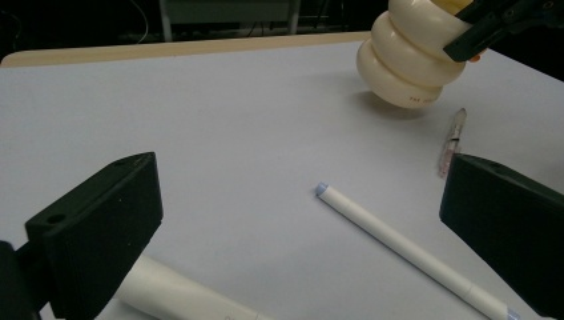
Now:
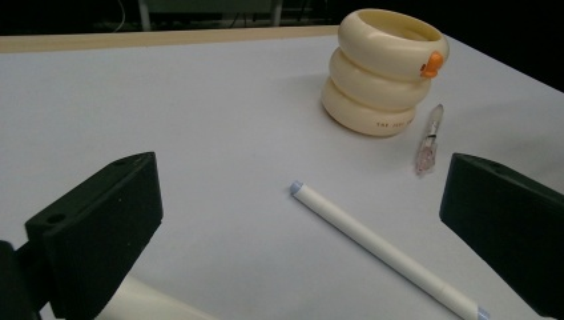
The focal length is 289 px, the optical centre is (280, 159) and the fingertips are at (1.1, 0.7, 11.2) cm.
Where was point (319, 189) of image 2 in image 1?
[344, 190]
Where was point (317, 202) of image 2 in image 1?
[342, 203]
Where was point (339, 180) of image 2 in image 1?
[364, 182]
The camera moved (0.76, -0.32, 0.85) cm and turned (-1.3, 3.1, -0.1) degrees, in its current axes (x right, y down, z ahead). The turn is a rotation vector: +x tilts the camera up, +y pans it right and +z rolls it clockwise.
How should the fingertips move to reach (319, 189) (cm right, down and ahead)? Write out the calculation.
Match in image 1: (344, 190)
Lens distortion: small
Without the rotation = (344, 190) rotated by (1.3, -3.1, 0.1) degrees = (328, 183)
Disparity in x = 328 − 319 = 9 px, too small to triangulate
Estimated depth ≈ 23.0 cm
Right of the camera = (x − centre x) × depth ÷ focal length = (319 − 280) × 23.0 ÷ 289 = 3.1 cm
Down from the camera = (y − centre y) × depth ÷ focal length = (189 − 159) × 23.0 ÷ 289 = 2.4 cm
From the fingertips = (right, down, depth) − fingertips = (3.1, 2.4, 23.0) − (1.1, 0.7, 11.2) = (2.0, 1.7, 11.8) cm
Between the fingers? no
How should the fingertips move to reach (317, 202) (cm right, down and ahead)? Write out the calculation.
Match in image 1: (342, 203)
Lens distortion: small
Without the rotation = (342, 203) rotated by (1.3, -3.1, 0.1) degrees = (326, 196)
Disparity in x = 326 − 317 = 9 px, too small to triangulate
Estimated depth ≈ 21.3 cm
Right of the camera = (x − centre x) × depth ÷ focal length = (317 − 280) × 21.3 ÷ 289 = 2.7 cm
Down from the camera = (y − centre y) × depth ÷ focal length = (202 − 159) × 21.3 ÷ 289 = 3.2 cm
From the fingertips = (right, down, depth) − fingertips = (2.7, 3.2, 21.3) − (1.1, 0.7, 11.2) = (1.6, 2.5, 10.1) cm
Between the fingers? no
